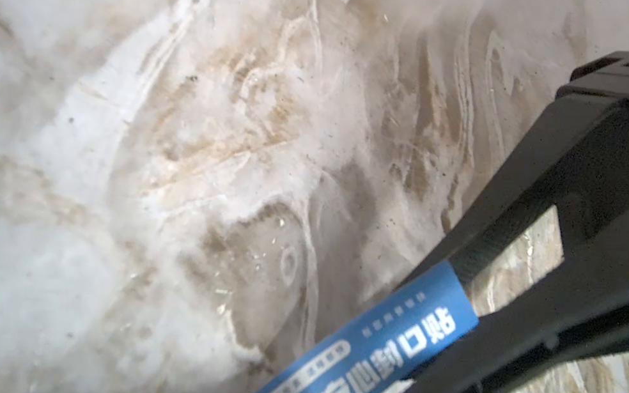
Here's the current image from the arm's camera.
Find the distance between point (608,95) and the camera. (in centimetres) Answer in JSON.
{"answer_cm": 11.0}
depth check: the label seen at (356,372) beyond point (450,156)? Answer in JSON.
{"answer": false}
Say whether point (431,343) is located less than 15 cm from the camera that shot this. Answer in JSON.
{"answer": true}
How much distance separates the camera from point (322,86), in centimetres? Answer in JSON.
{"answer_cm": 13.3}
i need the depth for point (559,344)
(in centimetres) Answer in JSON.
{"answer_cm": 7.8}
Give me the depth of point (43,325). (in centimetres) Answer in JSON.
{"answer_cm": 7.9}
